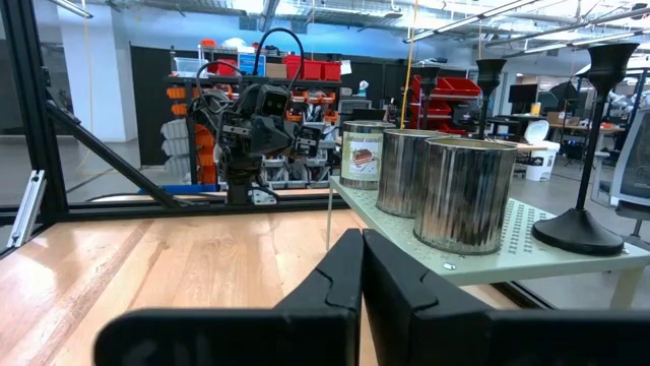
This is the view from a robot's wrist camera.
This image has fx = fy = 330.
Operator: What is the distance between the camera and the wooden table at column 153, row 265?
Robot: 499 millimeters
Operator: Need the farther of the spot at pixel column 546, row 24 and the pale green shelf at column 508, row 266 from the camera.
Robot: the spot at pixel column 546, row 24
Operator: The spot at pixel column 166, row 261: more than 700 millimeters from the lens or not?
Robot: no
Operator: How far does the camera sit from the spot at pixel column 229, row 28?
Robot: 5000 millimeters
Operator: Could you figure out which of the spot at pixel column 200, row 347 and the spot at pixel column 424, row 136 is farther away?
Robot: the spot at pixel column 424, row 136
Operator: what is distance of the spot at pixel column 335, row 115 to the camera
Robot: 2353 millimeters
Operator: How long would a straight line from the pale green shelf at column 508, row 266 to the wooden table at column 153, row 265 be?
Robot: 480 millimeters
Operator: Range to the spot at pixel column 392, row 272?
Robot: 72 millimeters
